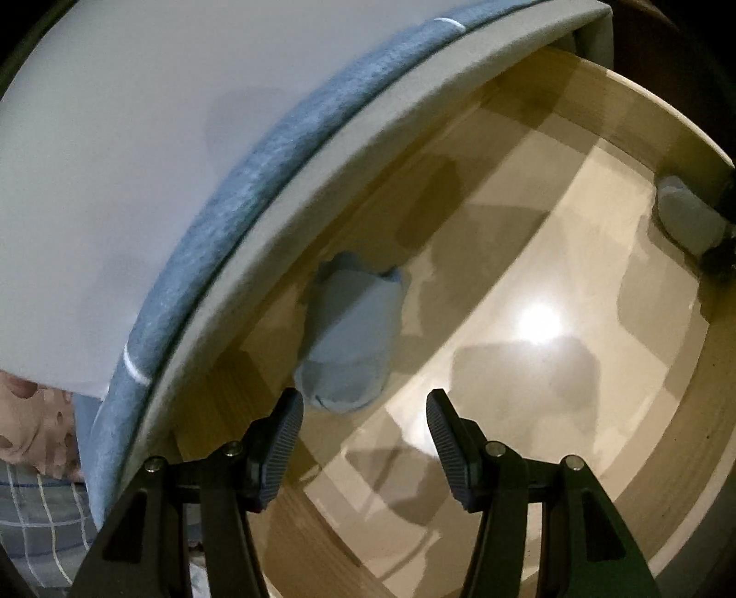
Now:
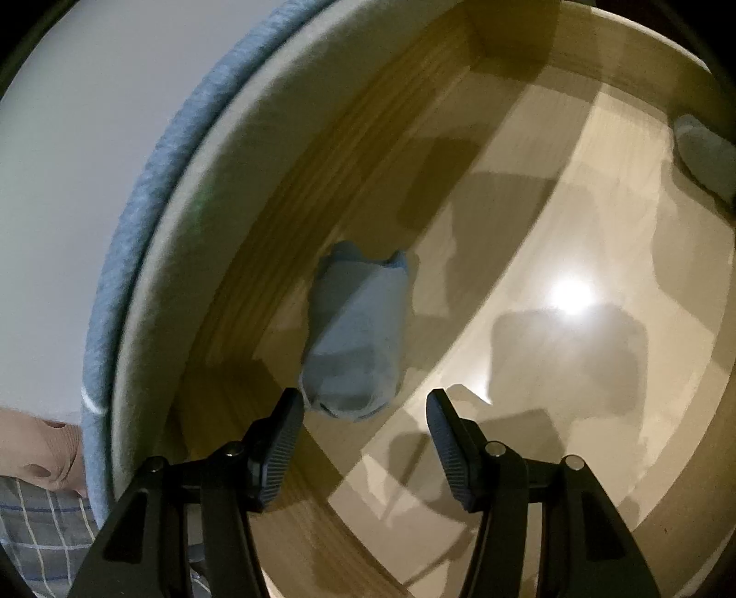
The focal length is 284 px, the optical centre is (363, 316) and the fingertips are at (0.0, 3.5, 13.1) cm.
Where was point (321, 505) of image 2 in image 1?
[297, 493]
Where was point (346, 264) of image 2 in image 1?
[350, 272]
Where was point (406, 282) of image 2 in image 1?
[401, 295]
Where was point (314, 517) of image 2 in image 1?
[289, 504]
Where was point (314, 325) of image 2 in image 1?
[316, 325]
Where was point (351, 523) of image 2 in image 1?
[326, 512]
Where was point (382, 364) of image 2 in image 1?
[375, 365]
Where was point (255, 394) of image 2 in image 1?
[243, 386]
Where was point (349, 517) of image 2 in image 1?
[325, 506]
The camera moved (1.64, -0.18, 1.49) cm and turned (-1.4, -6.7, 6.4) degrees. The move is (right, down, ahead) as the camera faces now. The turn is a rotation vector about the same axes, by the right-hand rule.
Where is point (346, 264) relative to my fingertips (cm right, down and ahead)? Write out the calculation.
In image 1: (350, 272)
Lens distortion: small
Without the rotation = (350, 272) rotated by (1.4, 6.7, -6.4) degrees = (378, 265)
Shift in x = 378 - 346 = 32 px
Pixels from centre = 378 - 363 = 15 px
Depth = (focal length × move right - pixels from centre × move ahead) / shift = (284 × 1.64 - 15 × 1.49) / 32 = (465.76 - 22.35) / 32 = 443.41 / 32 = 13.9 cm
Right of the camera = (x - centre x) × depth / focal length = (346 - 363) × 13.9 / 284 = -0.8 cm
Down from the camera = (y - centre y) × depth / focal length = (264 - 316) × 13.9 / 284 = -2.5 cm
From the fingertips = (right, down, depth) - fingertips = (-0.8, -2.5, 13.9) - (0.0, 3.5, 13.1) = (-0.8, -6.0, 0.8) cm
Between the fingers? no
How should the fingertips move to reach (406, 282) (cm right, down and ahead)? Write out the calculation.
In image 1: (401, 295)
Lens distortion: small
Without the rotation = (401, 295) rotated by (1.4, 6.7, -6.4) degrees = (432, 281)
Shift in x = 432 - 406 = 26 px
Pixels from centre = 432 - 363 = 69 px
Depth = (focal length × move right - pixels from centre × move ahead) / shift = (284 × 1.64 - 69 × 1.49) / 26 = (465.76 - 102.81) / 26 = 362.95 / 26 = 14.0 cm
Right of the camera = (x - centre x) × depth / focal length = (406 - 363) × 14.0 / 284 = 2.1 cm
Down from the camera = (y - centre y) × depth / focal length = (282 - 316) × 14.0 / 284 = -1.7 cm
From the fingertips = (right, down, depth) - fingertips = (2.1, -1.7, 14.0) - (0.0, 3.5, 13.1) = (2.1, -5.2, 0.9) cm
Between the fingers? no
